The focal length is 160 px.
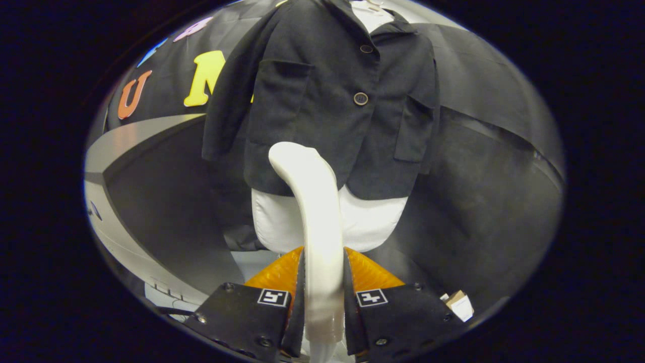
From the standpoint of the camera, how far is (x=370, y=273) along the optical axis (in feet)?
0.300

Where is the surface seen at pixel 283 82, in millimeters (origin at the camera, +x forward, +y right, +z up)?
(182, -63, 166)

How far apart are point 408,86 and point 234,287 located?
368 mm

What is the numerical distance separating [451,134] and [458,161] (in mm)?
107

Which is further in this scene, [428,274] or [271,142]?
[428,274]

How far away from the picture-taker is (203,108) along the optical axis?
1.396 feet

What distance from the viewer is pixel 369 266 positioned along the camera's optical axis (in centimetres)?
9.9

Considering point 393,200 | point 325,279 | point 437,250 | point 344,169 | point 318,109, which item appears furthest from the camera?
point 437,250

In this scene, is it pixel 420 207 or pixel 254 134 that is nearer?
pixel 254 134

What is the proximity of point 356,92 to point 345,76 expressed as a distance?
3.4 cm

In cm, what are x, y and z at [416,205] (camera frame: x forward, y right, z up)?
(58.2, 36.5, -10.2)

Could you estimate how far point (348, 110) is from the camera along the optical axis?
0.216 meters

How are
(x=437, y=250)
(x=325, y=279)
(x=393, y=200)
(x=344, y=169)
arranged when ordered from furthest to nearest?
(x=437, y=250), (x=393, y=200), (x=344, y=169), (x=325, y=279)

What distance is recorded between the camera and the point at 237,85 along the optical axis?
190 millimetres

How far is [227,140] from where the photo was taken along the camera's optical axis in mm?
255

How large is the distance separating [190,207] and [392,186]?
0.428m

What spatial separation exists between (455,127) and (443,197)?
0.967ft

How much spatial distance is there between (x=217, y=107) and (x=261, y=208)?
22.4cm

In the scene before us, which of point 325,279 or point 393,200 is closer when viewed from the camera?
point 325,279

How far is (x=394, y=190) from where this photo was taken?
0.305 m

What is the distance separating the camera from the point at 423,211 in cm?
56.2

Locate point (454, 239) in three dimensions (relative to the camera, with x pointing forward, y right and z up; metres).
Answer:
(0.436, 0.488, -0.244)

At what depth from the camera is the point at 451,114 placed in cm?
37.4
